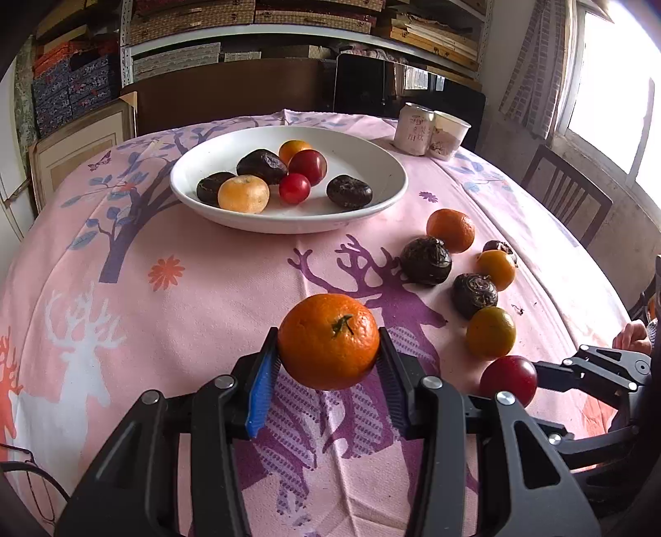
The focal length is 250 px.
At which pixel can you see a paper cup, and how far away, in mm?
[448,134], 367 mm

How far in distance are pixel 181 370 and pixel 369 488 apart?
4.83 inches

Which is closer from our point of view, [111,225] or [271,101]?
[111,225]

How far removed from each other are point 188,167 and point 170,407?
260 mm

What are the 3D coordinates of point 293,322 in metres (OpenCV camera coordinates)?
(-0.014, 0.021, 0.102)

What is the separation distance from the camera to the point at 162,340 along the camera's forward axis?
133 millimetres

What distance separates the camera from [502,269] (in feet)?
0.58

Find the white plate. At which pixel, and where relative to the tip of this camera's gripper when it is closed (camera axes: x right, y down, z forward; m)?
(289, 219), offset (-0.025, -0.070, 0.036)

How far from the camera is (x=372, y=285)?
184mm

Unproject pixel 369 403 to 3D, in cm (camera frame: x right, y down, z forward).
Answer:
(2.3, 7.3, 12.7)

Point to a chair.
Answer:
(566, 198)

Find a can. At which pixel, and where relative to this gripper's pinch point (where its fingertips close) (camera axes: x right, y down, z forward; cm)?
[415,128], offset (15.0, -27.8, 23.5)

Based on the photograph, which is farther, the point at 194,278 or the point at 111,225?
the point at 111,225

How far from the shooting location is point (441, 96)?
3.329 feet

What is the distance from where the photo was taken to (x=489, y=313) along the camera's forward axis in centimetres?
14.0

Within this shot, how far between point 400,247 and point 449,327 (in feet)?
0.28

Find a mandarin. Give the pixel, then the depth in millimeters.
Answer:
(329,347), 93 millimeters

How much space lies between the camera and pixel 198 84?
72.7 centimetres

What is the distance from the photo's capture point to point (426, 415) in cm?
6.6

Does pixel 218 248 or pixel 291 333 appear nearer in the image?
pixel 291 333

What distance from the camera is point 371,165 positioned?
0.30 metres

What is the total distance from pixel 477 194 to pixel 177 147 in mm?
486
